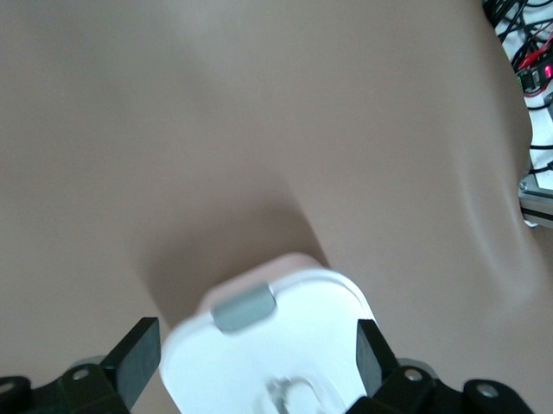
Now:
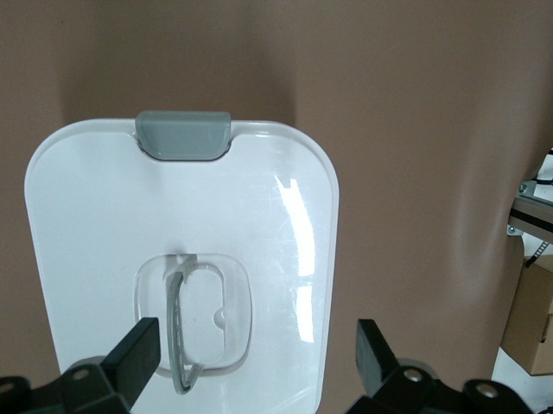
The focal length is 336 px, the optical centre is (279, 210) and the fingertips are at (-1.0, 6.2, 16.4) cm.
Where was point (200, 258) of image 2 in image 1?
[290, 377]
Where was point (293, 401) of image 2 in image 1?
out of view
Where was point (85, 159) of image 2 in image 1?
[192, 353]
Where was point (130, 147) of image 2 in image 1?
[216, 333]
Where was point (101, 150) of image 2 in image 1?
[199, 344]
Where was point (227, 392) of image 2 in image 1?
out of view
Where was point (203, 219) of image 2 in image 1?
[279, 353]
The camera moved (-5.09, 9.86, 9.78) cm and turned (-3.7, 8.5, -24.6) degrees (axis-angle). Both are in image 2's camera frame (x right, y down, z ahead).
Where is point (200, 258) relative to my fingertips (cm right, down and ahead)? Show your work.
Same point in image 1: (290, 377)
Lens distortion: small
Without the rotation = (290, 377) rotated by (3.7, -8.5, 24.6) degrees = (176, 334)
Disparity in y = 334 − 258 = 76 px
Pixels from centre = 334 − 210 = 124 px
Depth = (focal length × move down − pixels from centre × move ahead) / disparity = (336 × 9.86 − 124 × 9.78) / 76 = (3312.96 − 1212.72) / 76 = 2100.24 / 76 = 27.6 cm
Right of the camera = (x − centre x) × depth / focal length = (200 − 279) × 27.6 / 336 = -6.5 cm
Down from the camera = (y − centre y) × depth / focal length = (258 − 210) × 27.6 / 336 = 3.9 cm
From the fingertips = (right, down, depth) − fingertips = (-6.5, 3.9, 27.6) − (-1.0, 6.2, 16.4) = (-5.5, -2.3, 11.2) cm
Would closing now pinch that exact spot? no
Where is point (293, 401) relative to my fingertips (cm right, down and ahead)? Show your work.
Same point in image 1: out of view, so can't triangulate
Depth by eye ≈ 32.2 cm
Right of the camera ≈ 1.4 cm
Down from the camera ≈ 18.5 cm
From the fingertips = (right, down, depth) − fingertips = (1.4, 18.5, 32.2) − (-1.0, 6.2, 16.4) = (2.4, 12.3, 15.8) cm
Would closing now pinch that exact spot? no
